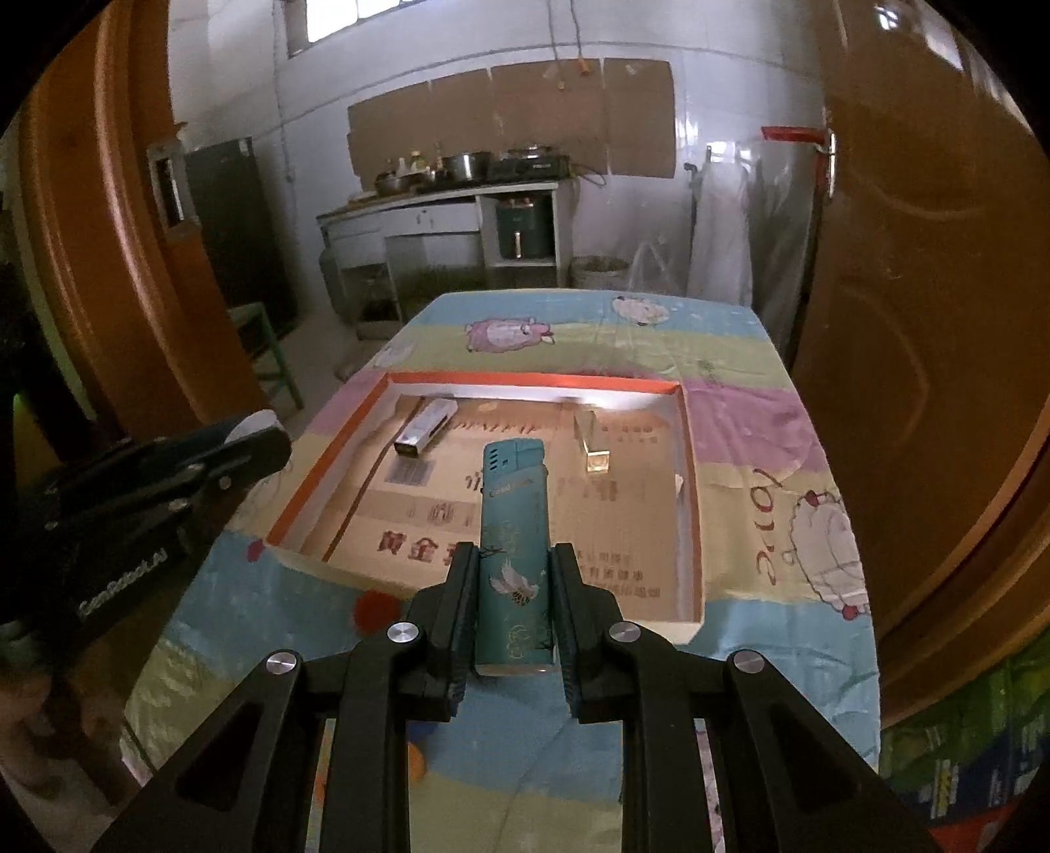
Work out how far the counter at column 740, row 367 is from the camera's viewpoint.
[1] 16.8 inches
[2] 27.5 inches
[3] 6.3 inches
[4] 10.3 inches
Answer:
1
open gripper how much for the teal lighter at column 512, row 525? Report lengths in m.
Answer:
0.021 meters
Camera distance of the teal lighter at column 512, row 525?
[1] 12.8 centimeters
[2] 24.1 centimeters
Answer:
1
